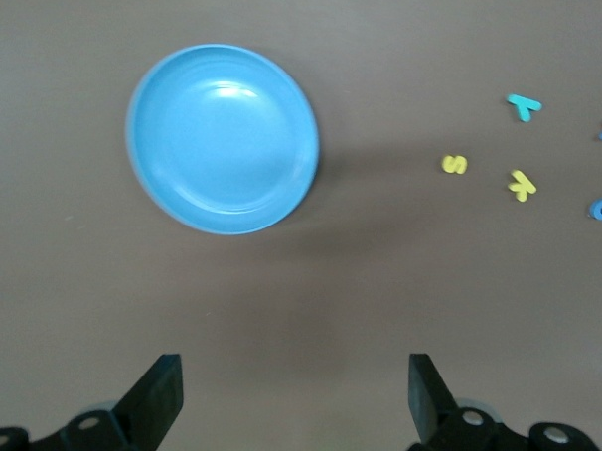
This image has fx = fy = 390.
Is it a move to the right to line the TCP up with the blue plate at column 224, row 138?
No
Report the blue plate at column 224, row 138's offset above or below the gripper's aim line in the tool frame. Use a full sentence.
Viewed through the wrist-mounted camera, the blue plate at column 224, row 138 is displaced vertically from the gripper's boresight by 12.4 centimetres up.
Does the TCP fall short of the blue plate at column 224, row 138 after 15 centimetres along its heading?
Yes
